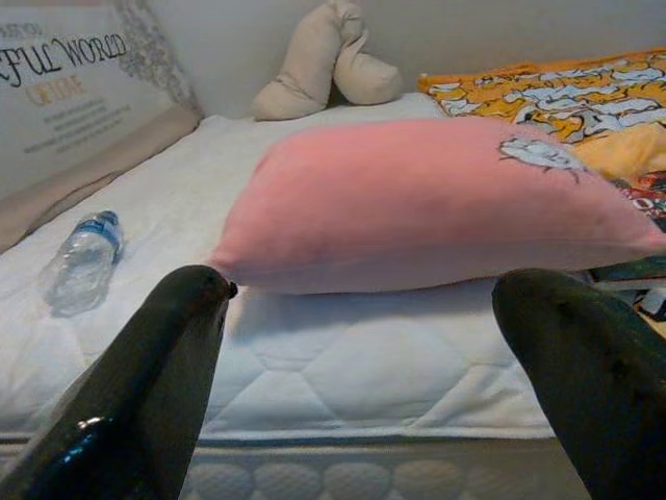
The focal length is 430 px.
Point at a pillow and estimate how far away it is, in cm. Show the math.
Pixel: (416, 198)
Edges: (227, 216), (618, 190)
Span in the image = sqrt((618 - 227)**2 + (216 - 190)**2) = 392 px
Physical span ~ 31.6 cm
Distance = focal length * physical span / span in the image = 430 * 31.6 / 392 = 34.7 cm
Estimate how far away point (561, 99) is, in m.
0.914
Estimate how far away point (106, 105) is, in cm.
104.5
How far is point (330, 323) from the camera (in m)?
0.378
